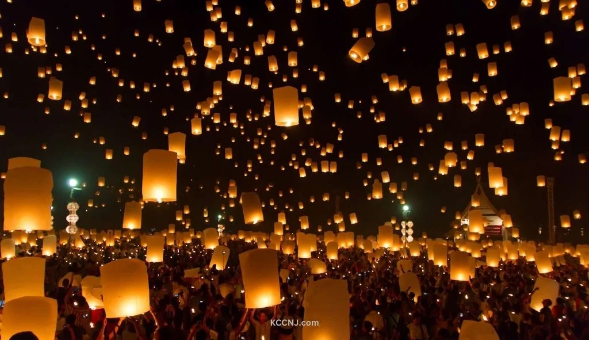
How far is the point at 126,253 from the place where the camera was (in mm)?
14422

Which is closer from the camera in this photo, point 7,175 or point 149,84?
point 7,175

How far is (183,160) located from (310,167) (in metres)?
18.5

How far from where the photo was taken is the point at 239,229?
29312 millimetres

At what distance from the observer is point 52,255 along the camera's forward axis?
507 inches

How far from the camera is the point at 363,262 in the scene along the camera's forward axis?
1312cm

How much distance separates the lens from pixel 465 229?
2444 cm

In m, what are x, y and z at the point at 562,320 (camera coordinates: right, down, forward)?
(3.39, 1.90, 6.34)

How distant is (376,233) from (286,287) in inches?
799

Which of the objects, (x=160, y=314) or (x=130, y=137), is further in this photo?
(x=130, y=137)

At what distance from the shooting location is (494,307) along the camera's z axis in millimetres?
7254

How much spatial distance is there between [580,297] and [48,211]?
7.74m

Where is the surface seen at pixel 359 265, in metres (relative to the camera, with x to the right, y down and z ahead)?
(1.56, 2.31, 12.11)

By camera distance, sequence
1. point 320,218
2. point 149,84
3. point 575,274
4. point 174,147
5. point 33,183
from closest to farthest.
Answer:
point 33,183, point 174,147, point 575,274, point 149,84, point 320,218

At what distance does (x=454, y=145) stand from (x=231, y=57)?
13.2 meters

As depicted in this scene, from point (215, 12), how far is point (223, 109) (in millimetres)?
10934

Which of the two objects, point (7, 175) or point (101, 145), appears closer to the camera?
point (7, 175)

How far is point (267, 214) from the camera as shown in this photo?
27938 millimetres

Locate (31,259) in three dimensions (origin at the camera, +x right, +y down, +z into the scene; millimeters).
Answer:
(-2714, 925, 5172)

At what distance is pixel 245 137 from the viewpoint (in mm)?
26734

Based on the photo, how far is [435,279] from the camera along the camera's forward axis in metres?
10.2

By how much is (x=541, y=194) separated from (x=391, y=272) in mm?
15908

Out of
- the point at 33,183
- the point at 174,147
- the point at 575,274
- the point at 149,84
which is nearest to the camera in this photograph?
the point at 33,183
